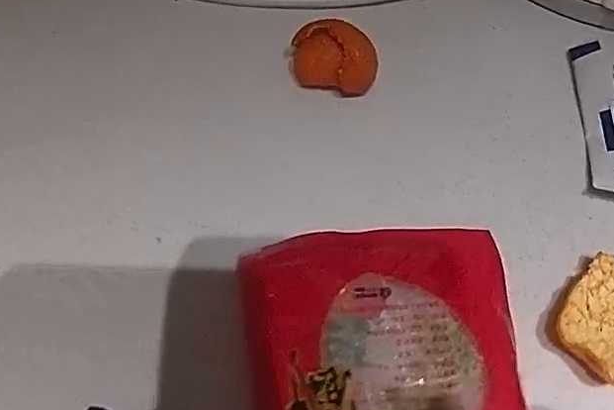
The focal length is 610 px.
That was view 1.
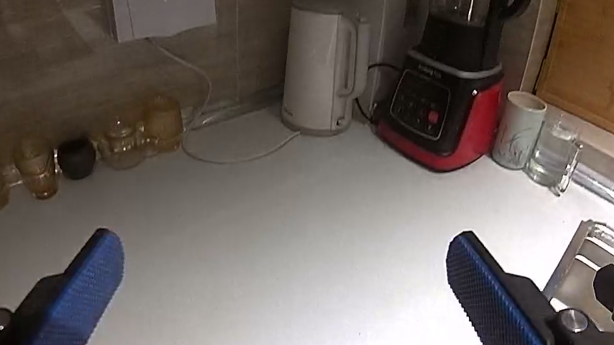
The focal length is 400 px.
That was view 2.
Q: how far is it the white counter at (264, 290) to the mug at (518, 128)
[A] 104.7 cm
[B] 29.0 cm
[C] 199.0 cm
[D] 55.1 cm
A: [D]
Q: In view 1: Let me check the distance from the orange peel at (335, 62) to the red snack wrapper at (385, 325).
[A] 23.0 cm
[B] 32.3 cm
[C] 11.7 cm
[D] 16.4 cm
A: [C]
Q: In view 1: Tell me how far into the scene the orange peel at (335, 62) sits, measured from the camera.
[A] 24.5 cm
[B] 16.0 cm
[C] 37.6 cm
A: [A]
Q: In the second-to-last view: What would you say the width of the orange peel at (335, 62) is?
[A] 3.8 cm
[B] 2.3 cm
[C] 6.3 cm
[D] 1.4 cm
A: [A]
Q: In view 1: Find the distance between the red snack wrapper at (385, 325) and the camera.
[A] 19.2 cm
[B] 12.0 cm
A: [A]
